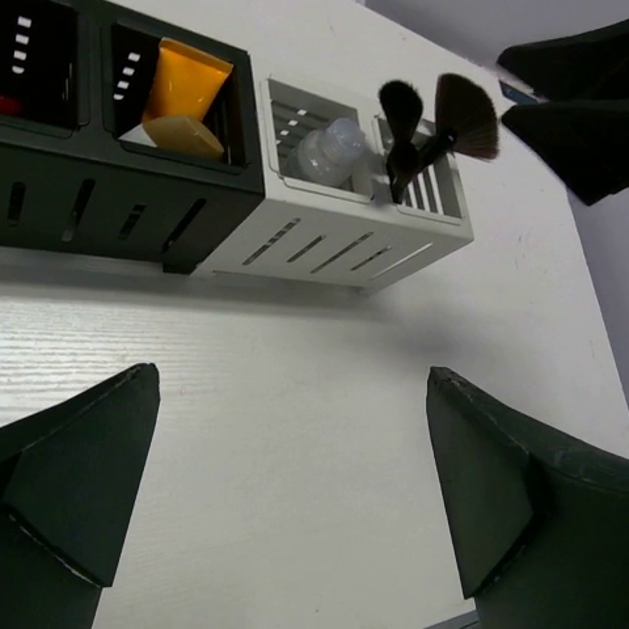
- left/right distance from the fingertips to the smaller brush seen at [401, 104]
Answer in meters.
- I'd say 0.063m to the right.
- if the hand moves 0.5m straight ahead, does it still fall short of the white organizer seen at [346, 236]
- Nope
- Side offset from my fingertips to the white organizer seen at [346, 236], in meters?
- About 0.031m to the right, I think.
- Exercise: find the lateral displacement from the fingertips to the black organizer seen at [43, 177]. Answer in meters.
- 0.128m to the left, roughly.
